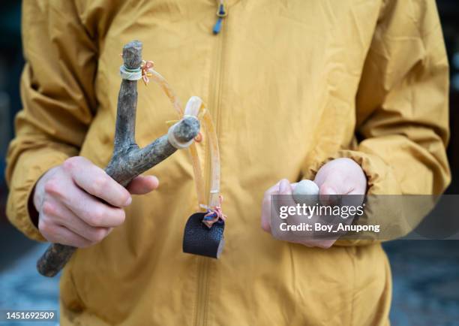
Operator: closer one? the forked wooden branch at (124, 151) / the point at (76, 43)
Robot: forked wooden branch at (124, 151)
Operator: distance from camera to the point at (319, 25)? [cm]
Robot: 108
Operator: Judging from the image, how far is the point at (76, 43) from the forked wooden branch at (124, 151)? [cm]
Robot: 28
